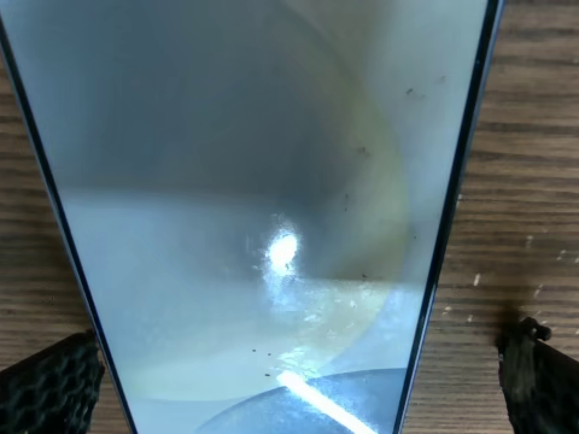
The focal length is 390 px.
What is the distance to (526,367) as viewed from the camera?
0.279 feet

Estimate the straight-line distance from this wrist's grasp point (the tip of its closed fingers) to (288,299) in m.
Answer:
0.018

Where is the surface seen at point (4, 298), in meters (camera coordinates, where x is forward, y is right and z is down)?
(0.097, -0.072, 0.020)

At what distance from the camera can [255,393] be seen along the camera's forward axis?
0.102 m

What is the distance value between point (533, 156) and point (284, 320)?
0.203ft

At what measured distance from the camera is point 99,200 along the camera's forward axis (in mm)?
76

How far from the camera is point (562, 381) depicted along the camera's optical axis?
73 millimetres

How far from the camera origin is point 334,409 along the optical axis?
10.6 centimetres

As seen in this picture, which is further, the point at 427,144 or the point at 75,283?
the point at 75,283

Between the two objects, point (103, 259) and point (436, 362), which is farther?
point (436, 362)

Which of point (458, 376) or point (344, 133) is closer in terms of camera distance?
point (344, 133)

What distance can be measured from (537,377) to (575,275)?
0.088 ft

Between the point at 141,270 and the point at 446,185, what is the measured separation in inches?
2.56

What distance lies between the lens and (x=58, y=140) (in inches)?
2.77

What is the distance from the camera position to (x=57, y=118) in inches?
2.69

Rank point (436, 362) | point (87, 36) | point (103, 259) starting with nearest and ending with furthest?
point (87, 36)
point (103, 259)
point (436, 362)

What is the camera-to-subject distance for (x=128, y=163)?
7.2cm

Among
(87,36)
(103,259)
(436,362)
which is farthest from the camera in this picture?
(436,362)

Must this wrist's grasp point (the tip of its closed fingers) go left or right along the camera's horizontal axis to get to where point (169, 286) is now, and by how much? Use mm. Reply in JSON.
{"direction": "left", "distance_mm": 24}

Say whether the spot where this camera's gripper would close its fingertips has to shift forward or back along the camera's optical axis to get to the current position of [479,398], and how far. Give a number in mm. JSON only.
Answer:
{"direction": "forward", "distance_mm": 18}

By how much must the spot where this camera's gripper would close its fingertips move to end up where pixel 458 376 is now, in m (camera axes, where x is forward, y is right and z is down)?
(0.014, 0.049, 0.011)

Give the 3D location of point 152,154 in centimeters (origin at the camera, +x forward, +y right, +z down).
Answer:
(7.1, -2.5, -1.1)

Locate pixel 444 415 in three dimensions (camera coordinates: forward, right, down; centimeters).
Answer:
(11.8, 4.7, 6.0)

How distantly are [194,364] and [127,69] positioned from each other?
69 millimetres

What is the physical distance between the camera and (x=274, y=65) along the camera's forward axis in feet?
0.211

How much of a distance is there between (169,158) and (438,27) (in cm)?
5.1
